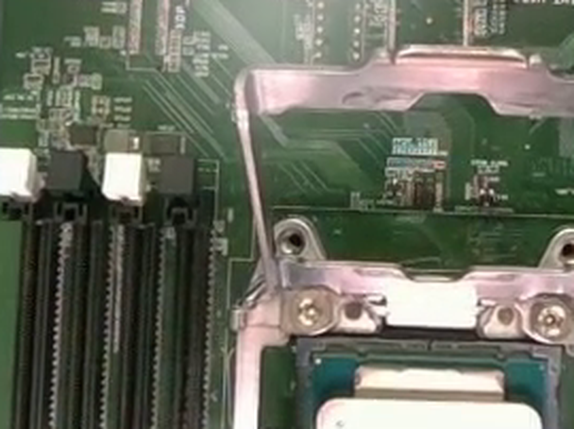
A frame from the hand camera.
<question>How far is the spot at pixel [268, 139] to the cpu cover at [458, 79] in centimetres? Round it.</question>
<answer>4 centimetres.</answer>
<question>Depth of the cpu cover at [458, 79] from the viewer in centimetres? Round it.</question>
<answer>17 centimetres.</answer>
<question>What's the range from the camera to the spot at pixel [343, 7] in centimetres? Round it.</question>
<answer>17 centimetres.</answer>
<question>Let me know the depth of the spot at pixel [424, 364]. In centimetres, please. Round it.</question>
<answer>16 centimetres.</answer>
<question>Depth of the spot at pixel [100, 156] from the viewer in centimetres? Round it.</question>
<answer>18 centimetres.</answer>
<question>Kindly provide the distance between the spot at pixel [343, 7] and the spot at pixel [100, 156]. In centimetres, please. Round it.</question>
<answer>6 centimetres.</answer>
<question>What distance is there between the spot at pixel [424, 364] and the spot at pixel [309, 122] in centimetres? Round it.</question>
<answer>5 centimetres.</answer>
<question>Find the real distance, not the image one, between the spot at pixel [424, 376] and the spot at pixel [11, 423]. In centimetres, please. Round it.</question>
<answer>8 centimetres.</answer>
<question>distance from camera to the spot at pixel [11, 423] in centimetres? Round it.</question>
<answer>18 centimetres.</answer>
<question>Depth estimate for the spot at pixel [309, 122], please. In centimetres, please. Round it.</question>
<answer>17 centimetres.</answer>
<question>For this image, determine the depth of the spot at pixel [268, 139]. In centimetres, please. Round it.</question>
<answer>17 centimetres.</answer>
